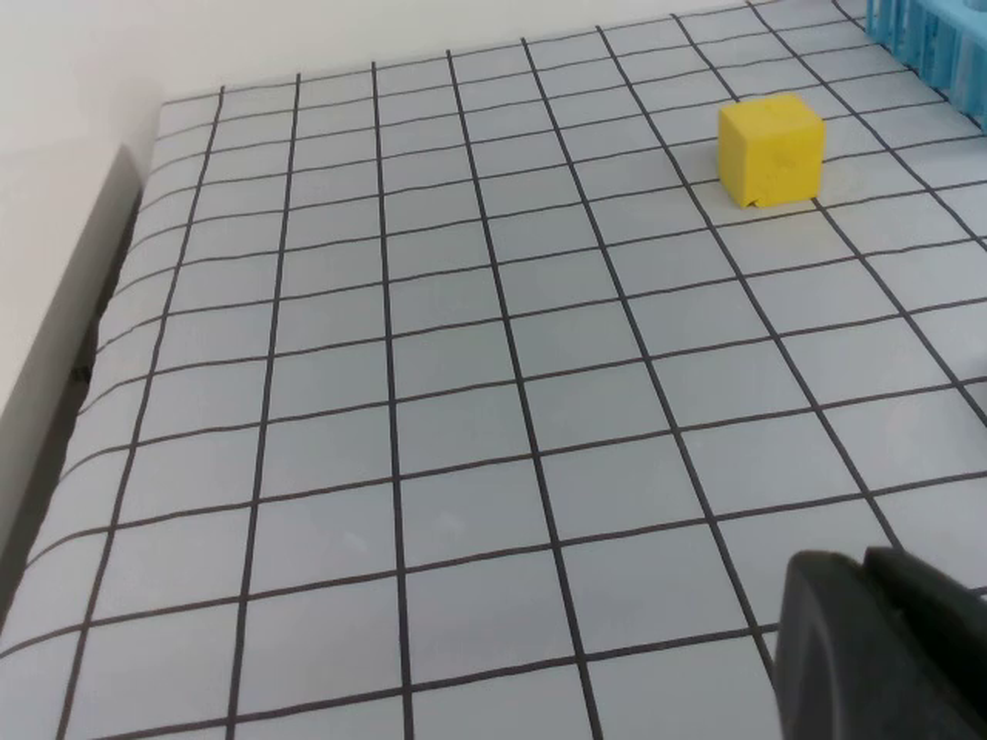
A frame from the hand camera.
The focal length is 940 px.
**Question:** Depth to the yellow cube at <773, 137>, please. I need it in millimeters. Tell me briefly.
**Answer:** From the viewpoint of this photo, the yellow cube at <773, 137> is 427 mm away.

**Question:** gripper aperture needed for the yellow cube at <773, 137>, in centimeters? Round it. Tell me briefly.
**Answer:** To fit around the yellow cube at <773, 137>, the fingers should spread 5 cm.

